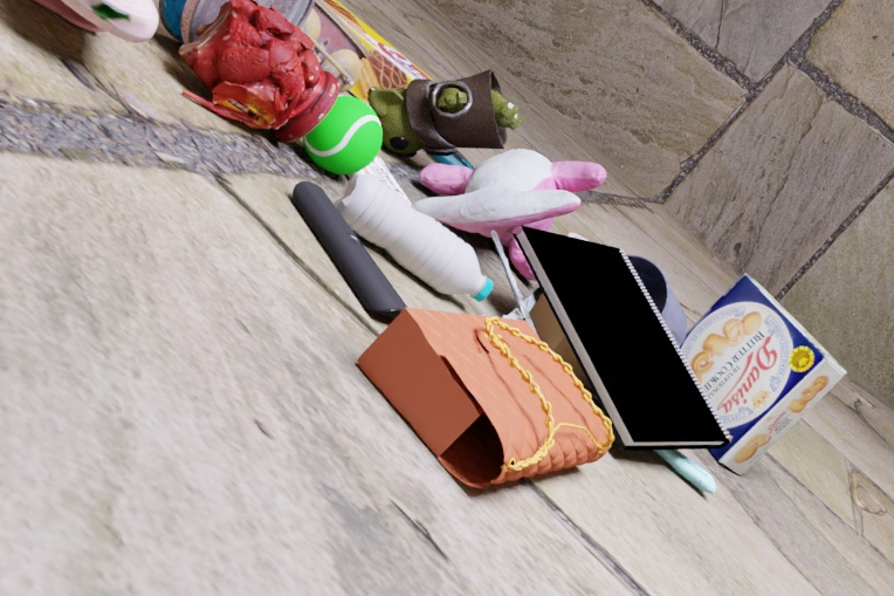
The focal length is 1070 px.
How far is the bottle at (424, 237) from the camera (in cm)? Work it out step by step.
Endpoints: (346, 188), (490, 294)
Real size: about 13.7 cm
Size in pixels = sqrt((490 - 346)^2 + (294 - 188)^2) = 179 px
Distance = focal length * real size / size in pixels = 1070 * 13.7 / 179 = 81.9 cm
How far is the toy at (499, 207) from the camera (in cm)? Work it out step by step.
Endpoints: (415, 202), (534, 280)
Real size: about 14.0 cm
Size in pixels = sqrt((534 - 415)^2 + (280 - 202)^2) = 142 px
Distance = focal length * real size / size in pixels = 1070 * 14.0 / 142 = 105.5 cm
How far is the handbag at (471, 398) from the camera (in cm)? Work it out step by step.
Endpoints: (409, 308), (551, 474)
Real size: about 13.5 cm
Size in pixels = sqrt((551 - 409)^2 + (474 - 308)^2) = 218 px
Distance = focal length * real size / size in pixels = 1070 * 13.5 / 218 = 66.3 cm
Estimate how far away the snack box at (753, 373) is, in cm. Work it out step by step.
Endpoints: (711, 453), (821, 345)
Real size: about 15.2 cm
Size in pixels = sqrt((821 - 711)^2 + (453 - 345)^2) = 154 px
Distance = focal length * real size / size in pixels = 1070 * 15.2 / 154 = 105.6 cm
